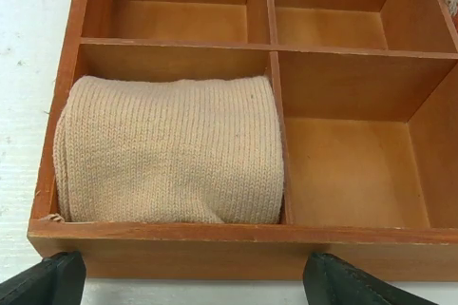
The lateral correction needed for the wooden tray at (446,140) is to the right.
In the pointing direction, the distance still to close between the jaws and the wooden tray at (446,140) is 5.8 cm.
